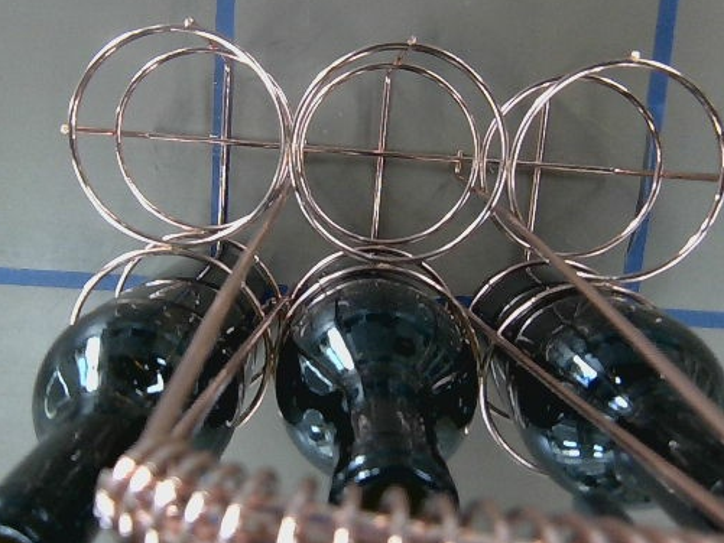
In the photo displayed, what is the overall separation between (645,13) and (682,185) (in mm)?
97

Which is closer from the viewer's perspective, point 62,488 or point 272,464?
point 62,488

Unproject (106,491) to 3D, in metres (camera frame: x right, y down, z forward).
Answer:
(-0.029, 0.025, 0.075)

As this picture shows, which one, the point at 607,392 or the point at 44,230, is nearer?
the point at 607,392

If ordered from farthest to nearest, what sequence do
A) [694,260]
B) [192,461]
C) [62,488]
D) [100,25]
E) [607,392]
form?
1. [694,260]
2. [100,25]
3. [607,392]
4. [62,488]
5. [192,461]

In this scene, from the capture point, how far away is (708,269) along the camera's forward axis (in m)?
0.39

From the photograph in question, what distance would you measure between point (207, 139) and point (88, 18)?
0.09 m

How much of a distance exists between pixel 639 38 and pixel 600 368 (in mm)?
224

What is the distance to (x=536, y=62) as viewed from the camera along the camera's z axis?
14.43 inches

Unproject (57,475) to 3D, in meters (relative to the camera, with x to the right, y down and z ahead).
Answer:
(-0.070, 0.047, 0.151)

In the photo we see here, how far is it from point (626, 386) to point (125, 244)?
0.28m

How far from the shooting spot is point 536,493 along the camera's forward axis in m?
0.41

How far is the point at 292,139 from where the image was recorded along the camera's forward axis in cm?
36.0

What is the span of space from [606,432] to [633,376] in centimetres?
2.0

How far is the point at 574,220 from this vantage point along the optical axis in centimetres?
38.3

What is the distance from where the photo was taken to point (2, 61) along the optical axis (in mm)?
363

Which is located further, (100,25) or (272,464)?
(272,464)

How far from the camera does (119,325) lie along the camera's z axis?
0.21 m

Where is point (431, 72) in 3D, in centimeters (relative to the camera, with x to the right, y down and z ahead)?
(3.8, -10.9, 36.5)

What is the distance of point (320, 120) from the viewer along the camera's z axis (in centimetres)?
37.1

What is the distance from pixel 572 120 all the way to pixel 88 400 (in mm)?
294

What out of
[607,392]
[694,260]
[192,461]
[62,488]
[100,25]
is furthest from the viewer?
[694,260]

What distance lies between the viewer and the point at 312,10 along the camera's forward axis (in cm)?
36.0
